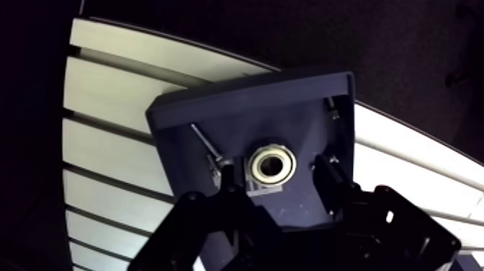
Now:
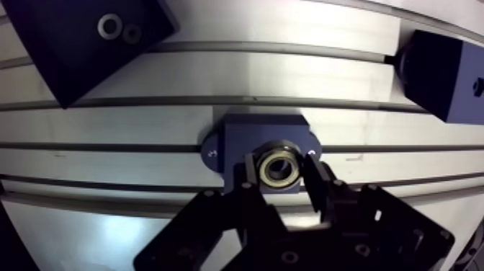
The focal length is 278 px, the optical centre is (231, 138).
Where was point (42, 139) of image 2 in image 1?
out of view
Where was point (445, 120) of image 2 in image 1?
out of view
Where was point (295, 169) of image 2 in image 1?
moved
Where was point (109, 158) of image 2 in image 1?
out of view
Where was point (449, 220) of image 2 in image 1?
out of view
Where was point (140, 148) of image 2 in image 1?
out of view
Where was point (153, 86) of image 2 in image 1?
out of view
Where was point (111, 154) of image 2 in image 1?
out of view
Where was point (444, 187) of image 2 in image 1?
out of view
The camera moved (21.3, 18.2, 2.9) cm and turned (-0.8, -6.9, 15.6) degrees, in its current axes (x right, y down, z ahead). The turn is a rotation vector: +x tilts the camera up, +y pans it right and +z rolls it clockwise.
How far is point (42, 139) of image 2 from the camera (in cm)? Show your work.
Match in image 1: out of view, so can't triangulate
Depth by eye: about 26.0 cm
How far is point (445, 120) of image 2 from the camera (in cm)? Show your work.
Match in image 1: out of view, so can't triangulate
Depth by eye: about 19.0 cm
